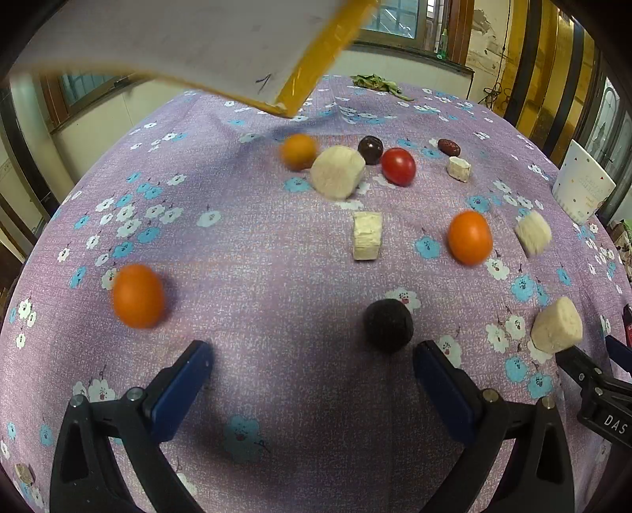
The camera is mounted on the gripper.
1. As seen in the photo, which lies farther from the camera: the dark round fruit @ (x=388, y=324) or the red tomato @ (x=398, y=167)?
red tomato
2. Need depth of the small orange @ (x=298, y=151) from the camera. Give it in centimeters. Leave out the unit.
17.8
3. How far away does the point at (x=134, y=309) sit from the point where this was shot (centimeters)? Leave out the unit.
9.9
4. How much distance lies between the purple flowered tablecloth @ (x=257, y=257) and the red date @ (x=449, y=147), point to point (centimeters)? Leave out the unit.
24.0
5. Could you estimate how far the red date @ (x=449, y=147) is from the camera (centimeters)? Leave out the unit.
21.5
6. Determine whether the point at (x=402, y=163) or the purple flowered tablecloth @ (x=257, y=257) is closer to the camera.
purple flowered tablecloth @ (x=257, y=257)
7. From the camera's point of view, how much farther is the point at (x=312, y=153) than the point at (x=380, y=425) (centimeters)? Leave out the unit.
9.1
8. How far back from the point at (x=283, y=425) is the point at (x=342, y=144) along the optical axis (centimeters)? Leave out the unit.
13.0
